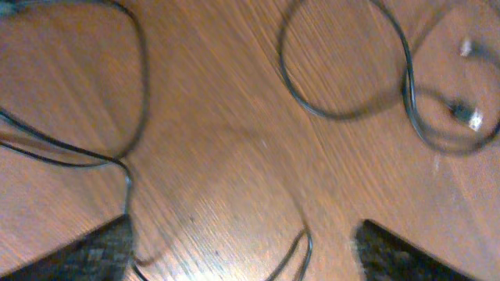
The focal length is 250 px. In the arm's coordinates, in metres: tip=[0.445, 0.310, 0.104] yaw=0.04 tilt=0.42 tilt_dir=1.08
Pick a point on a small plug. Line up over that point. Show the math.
Small plug: pixel (467, 114)
Spot straight below the gripper: (218, 169)
Gap right in the image ≈ 0.245 m
Gap up in the image ≈ 0.046 m
Image right, in the arm's axes = (cos(yaw), sin(yaw)) = (cos(0.04), sin(0.04)) = (0.999, 0.040)
Image up, in the arm's axes = (-sin(yaw), cos(yaw)) = (-0.040, 0.999)
Move = gap right * image right + gap up * image up = 0.245 * (0.999, 0.040) + 0.046 * (-0.040, 0.999) = (0.243, 0.056) m
Target = tip + move = (0.445, 0.310) + (0.243, 0.056) = (0.688, 0.366) m
Distance to move = sqrt(0.243^2 + 0.056^2) = 0.249 m
Lined up before the move (within 0.02 m)? 0.249 >= 0.02, so no
